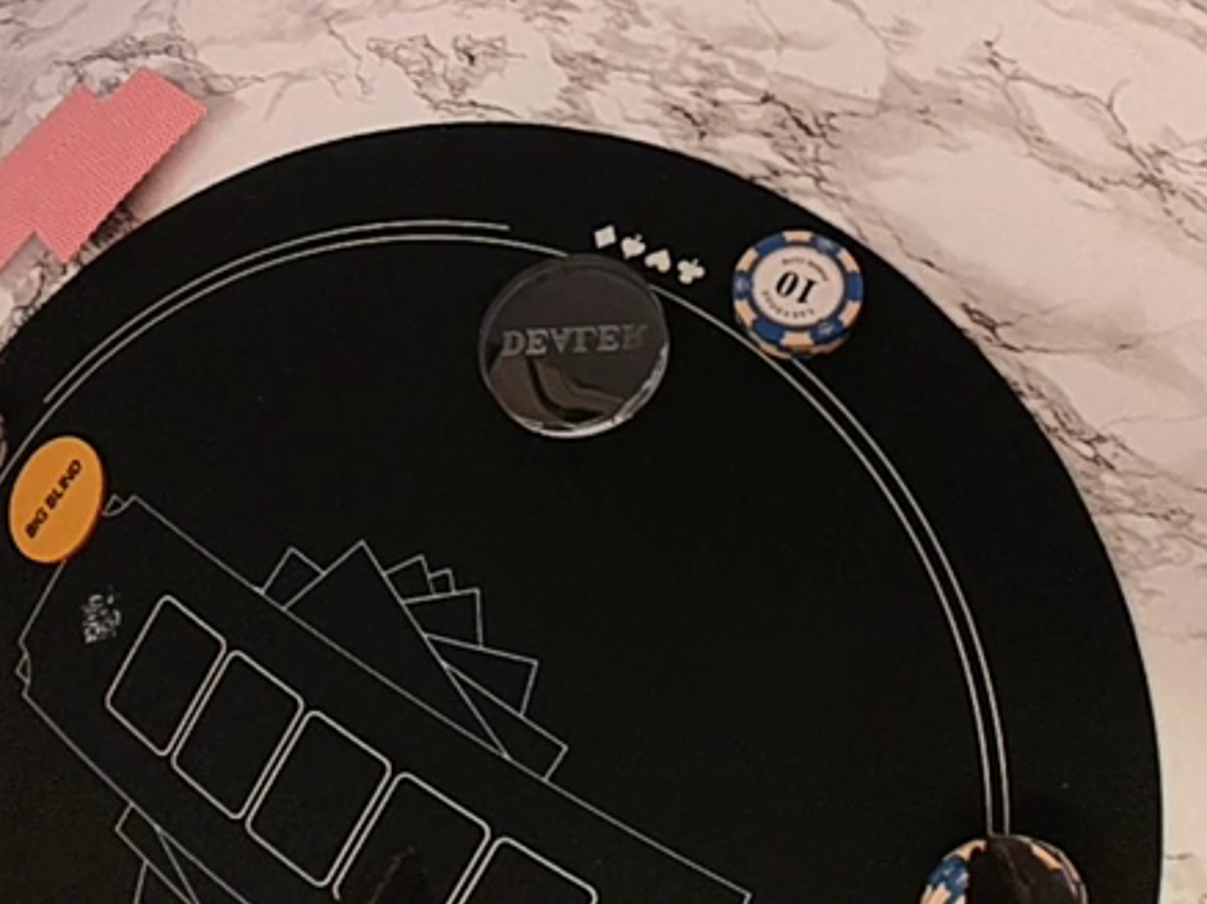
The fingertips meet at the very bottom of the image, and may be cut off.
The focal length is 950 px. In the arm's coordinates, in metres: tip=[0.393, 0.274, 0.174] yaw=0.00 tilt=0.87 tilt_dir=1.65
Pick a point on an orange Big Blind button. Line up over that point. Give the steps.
Orange Big Blind button: pixel (62, 483)
Spot straight below the gripper: (753, 846)
Error right in the image ≈ -0.251 m
Error up in the image ≈ 0.110 m
Image right, in the arm's axes = (cos(yaw), sin(yaw)) = (cos(0.00), sin(0.00)) = (1.000, 0.000)
Image up, in the arm's axes = (-sin(yaw), cos(yaw)) = (0.000, 1.000)
Move = error right × image right + error up × image up = -0.251 × (1.000, 0.000) + 0.110 × (0.000, 1.000) = (-0.251, 0.110) m
Target = tip + move = (0.393, 0.274) + (-0.251, 0.110) = (0.142, 0.384) m
Length of the move = √((-0.251)² + 0.110²) = 0.274 m
Lined up to begin with (within 0.02 m)? 0.274 ≥ 0.02, so no
